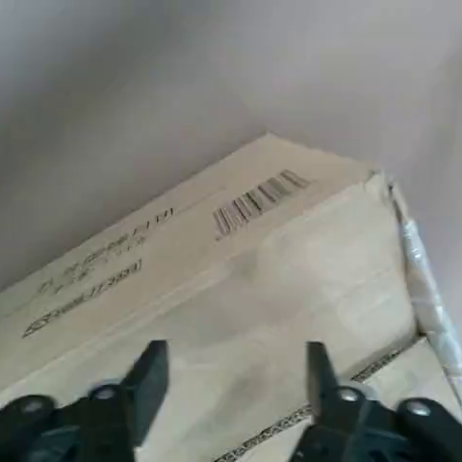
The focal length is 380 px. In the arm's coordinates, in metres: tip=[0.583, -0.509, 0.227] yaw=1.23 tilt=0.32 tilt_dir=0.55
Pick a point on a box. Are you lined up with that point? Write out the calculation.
Box: at (272, 252)
Spot straight below the gripper: (232, 336)
Gap right in the image ≈ 0.019 m
Gap up in the image ≈ 0.041 m
Image right, in the arm's axes = (cos(yaw), sin(yaw)) = (cos(1.23), sin(1.23)) = (0.334, 0.942)
Image up, in the arm's axes = (-sin(yaw), cos(yaw)) = (-0.942, 0.334)
Move = gap right * image right + gap up * image up = 0.019 * (0.334, 0.942) + 0.041 * (-0.942, 0.334) = (-0.032, 0.032) m
Goal = tip + move = (0.583, -0.509) + (-0.032, 0.032) = (0.551, -0.477) m
Distance to move = sqrt((-0.032)^2 + 0.032^2) = 0.045 m
Lined up (within 0.02 m)? 0.045 >= 0.02, so no
